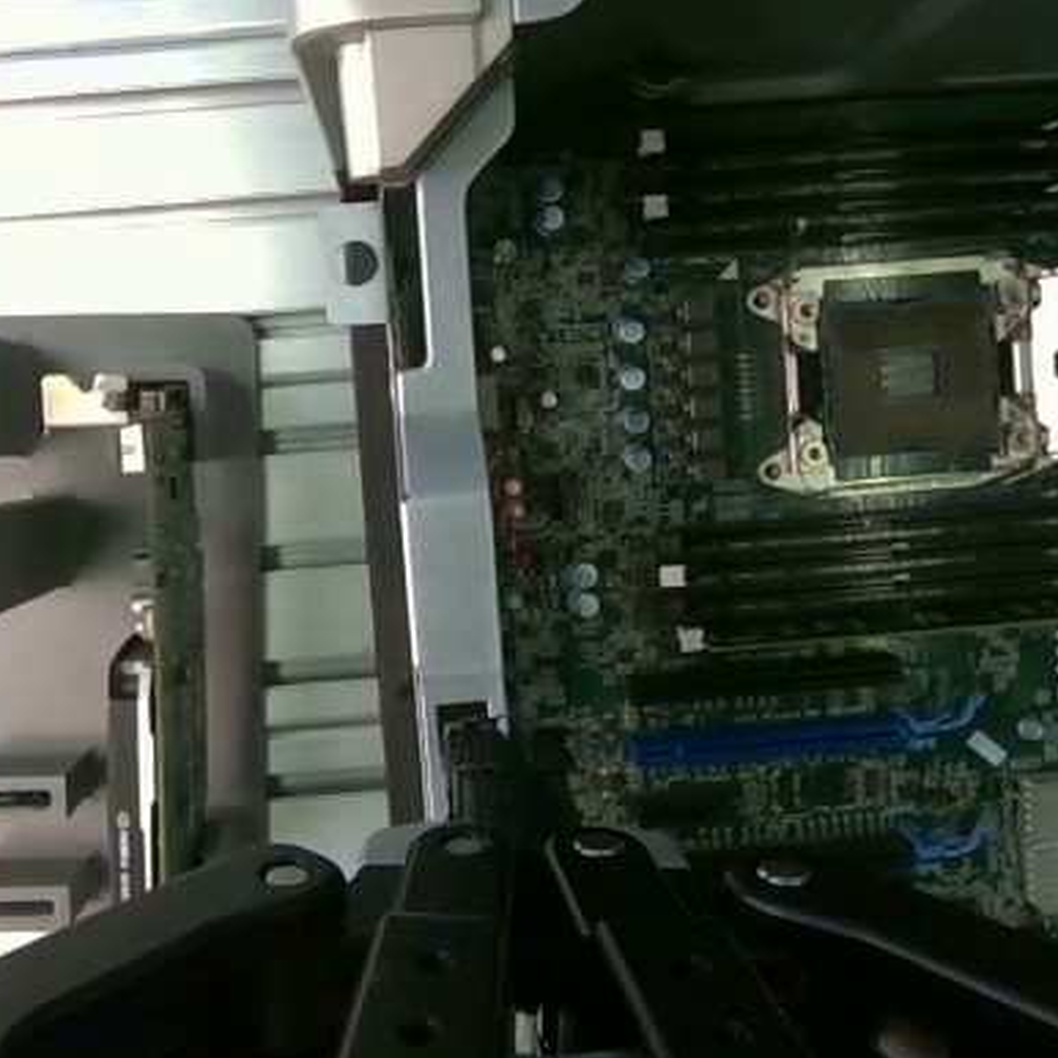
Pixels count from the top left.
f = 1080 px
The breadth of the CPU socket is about 8 centimeters.
